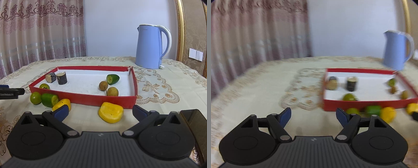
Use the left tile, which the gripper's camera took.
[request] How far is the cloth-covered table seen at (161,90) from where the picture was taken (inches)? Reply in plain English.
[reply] The cloth-covered table seen at (161,90) lies at roughly 10.0 inches from the camera.
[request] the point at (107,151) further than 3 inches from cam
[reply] no
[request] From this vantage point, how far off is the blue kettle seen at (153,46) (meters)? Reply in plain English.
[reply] Measured from the camera, the blue kettle seen at (153,46) is 0.398 meters away.
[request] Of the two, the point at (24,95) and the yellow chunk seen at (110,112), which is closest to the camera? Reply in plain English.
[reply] Looking at the point at (24,95) and the yellow chunk seen at (110,112), what sits nearer the lens is the yellow chunk seen at (110,112).
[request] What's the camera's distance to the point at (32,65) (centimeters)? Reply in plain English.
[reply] The point at (32,65) appears at a camera distance of 60.4 centimeters.
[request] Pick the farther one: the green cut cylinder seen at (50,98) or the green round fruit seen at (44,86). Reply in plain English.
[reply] Of the green cut cylinder seen at (50,98) and the green round fruit seen at (44,86), the one with the larger depth is the green round fruit.
